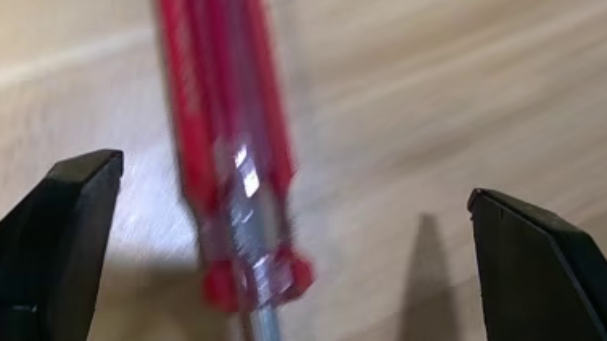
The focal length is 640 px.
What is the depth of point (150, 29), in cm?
15.3
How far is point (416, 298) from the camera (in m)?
0.145
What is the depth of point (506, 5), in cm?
16.3
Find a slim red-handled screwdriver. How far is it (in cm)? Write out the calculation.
Pixel: (216, 37)
Edge pixels: (175, 156), (288, 136)
Apparent size = √((288 − 175)² + (156 − 136)²) = 115 px
True size ≈ 2.4 cm
Depth = focal length × true size ÷ apparent size = 640 × 2.4 ÷ 115 = 13.4 cm
